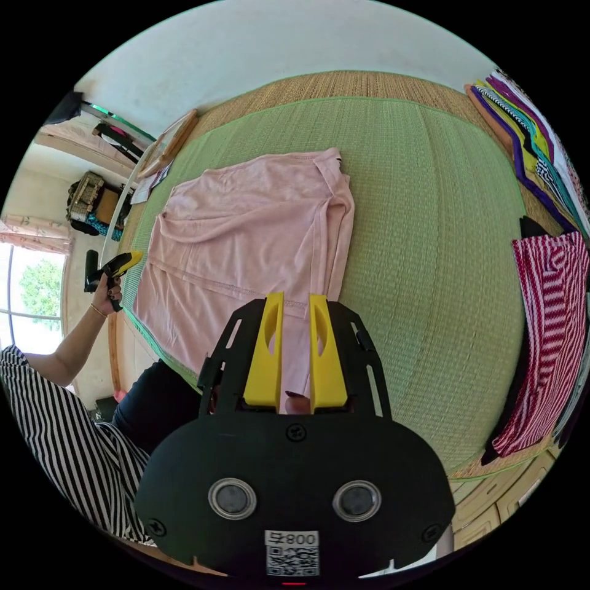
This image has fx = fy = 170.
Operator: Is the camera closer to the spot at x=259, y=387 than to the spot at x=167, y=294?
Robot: yes
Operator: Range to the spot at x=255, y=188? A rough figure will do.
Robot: 27 centimetres
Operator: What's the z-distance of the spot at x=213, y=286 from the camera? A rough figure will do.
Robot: 28 centimetres
